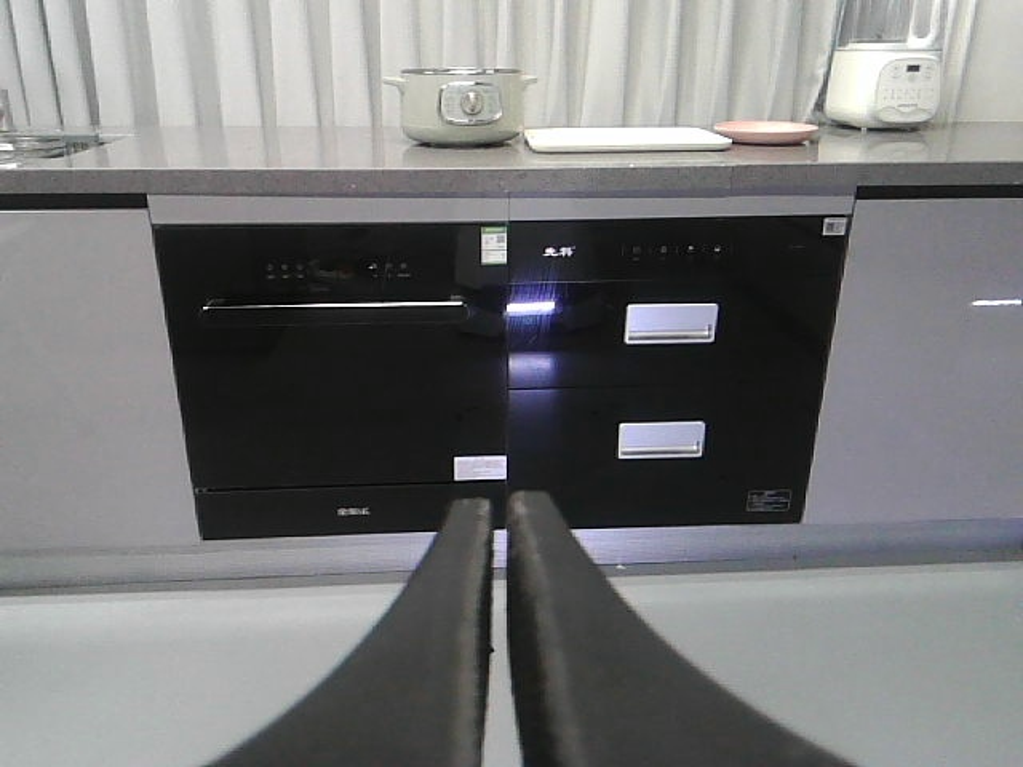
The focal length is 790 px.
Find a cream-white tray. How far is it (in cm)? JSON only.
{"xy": [625, 138], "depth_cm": 155.0}
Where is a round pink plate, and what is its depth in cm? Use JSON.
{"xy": [766, 131], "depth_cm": 149.9}
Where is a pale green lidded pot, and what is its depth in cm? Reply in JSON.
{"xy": [465, 106], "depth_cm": 145.0}
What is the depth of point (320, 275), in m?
1.349
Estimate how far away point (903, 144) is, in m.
1.514
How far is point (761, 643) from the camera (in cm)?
142.6
